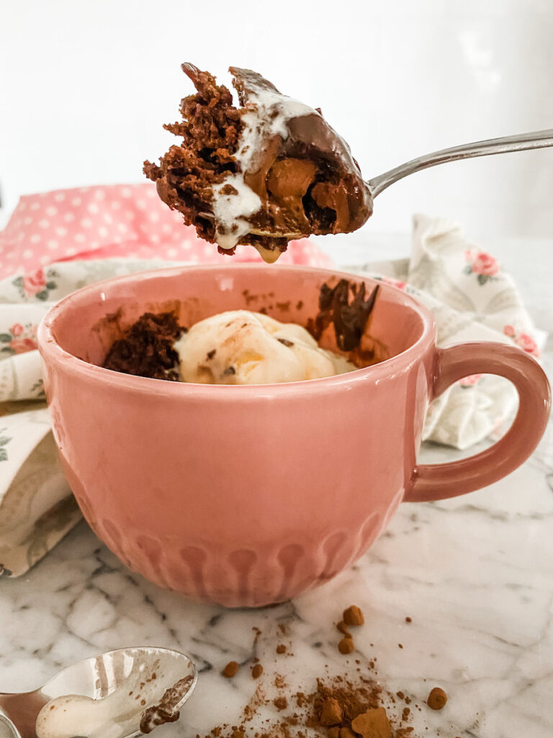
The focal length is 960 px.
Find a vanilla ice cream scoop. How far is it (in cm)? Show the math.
Position in the image: (252, 351)
Opposite edges: (174, 347), (356, 367)
Size in the image = √((356 − 174)² + (367 − 347)²) = 183 px
Actual size ≈ 5.3 cm
Depth = focal length × actual size ÷ size in the image = 960 × 5.3 ÷ 183 = 27.8 cm
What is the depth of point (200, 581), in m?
0.240
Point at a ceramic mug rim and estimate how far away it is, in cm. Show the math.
Position in the image: (225, 390)
Opposite edges: (39, 342), (432, 339)
Size in the image = √((432 − 39)² + (342 − 339)²) = 393 px
Actual size ≈ 9.3 cm
Depth = focal length × actual size ÷ size in the image = 960 × 9.3 ÷ 393 = 22.7 cm
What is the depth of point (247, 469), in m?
0.222
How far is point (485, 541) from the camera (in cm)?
28.4
